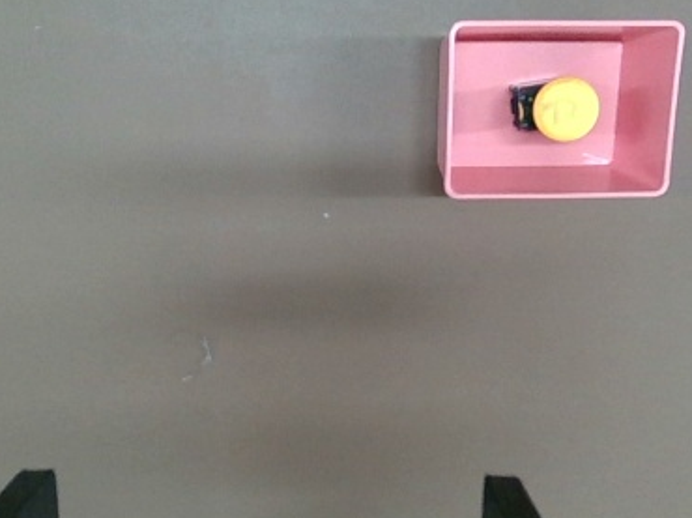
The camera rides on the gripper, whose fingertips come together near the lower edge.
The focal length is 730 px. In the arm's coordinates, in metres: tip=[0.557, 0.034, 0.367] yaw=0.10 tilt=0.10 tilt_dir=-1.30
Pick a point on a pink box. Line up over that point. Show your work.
Pink box: at (629, 60)
Where the gripper would land: (295, 205)
Error right in the image ≈ 0.232 m
Error up in the image ≈ 0.100 m
Image right, in the arm's axes = (cos(yaw), sin(yaw)) = (cos(0.10), sin(0.10)) = (0.995, 0.100)
Image up, in the arm's axes = (-sin(yaw), cos(yaw)) = (-0.100, 0.995)
Move = error right × image right + error up × image up = 0.232 × (0.995, 0.100) + 0.100 × (-0.100, 0.995) = (0.221, 0.123) m
New position = tip + move = (0.557, 0.034) + (0.221, 0.123) = (0.778, 0.157) m
Length of the move = √(0.221² + 0.123²) = 0.253 m
Lined up already (within 0.02 m)? 0.253 ≥ 0.02, so no
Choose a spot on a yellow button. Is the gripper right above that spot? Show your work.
Yellow button: at (567, 101)
Where the gripper would land: (295, 205)
Error right in the image ≈ 0.164 m
Error up in the image ≈ 0.075 m
Image right, in the arm's axes = (cos(yaw), sin(yaw)) = (cos(0.10), sin(0.10)) = (0.995, 0.100)
Image up, in the arm's axes = (-sin(yaw), cos(yaw)) = (-0.100, 0.995)
Move = error right × image right + error up × image up = 0.164 × (0.995, 0.100) + 0.075 × (-0.100, 0.995) = (0.156, 0.091) m
New position = tip + move = (0.557, 0.034) + (0.156, 0.091) = (0.713, 0.125) m
Length of the move = √(0.156² + 0.091²) = 0.181 m
Lined up (within 0.02 m)? 0.181 ≥ 0.02, so no
